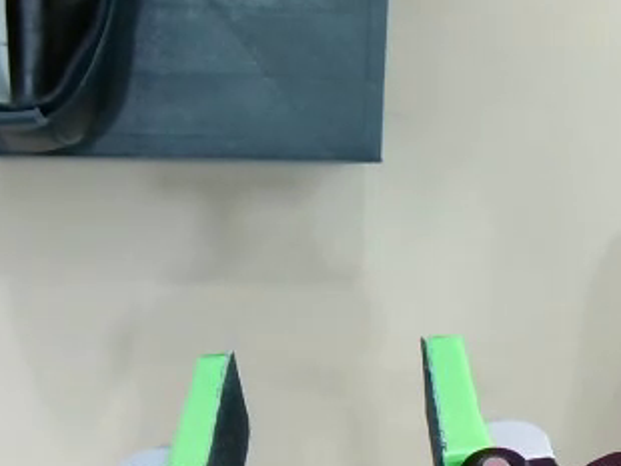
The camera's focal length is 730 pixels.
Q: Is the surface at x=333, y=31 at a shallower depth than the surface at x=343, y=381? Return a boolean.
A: True
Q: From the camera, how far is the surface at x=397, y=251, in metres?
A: Approximately 0.429 m.
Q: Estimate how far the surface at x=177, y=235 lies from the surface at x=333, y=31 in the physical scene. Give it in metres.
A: Approximately 0.147 m.
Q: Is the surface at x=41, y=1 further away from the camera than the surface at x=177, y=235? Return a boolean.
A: False
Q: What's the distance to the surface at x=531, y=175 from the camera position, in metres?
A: Approximately 0.443 m.
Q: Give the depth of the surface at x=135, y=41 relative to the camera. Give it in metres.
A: Approximately 0.340 m.
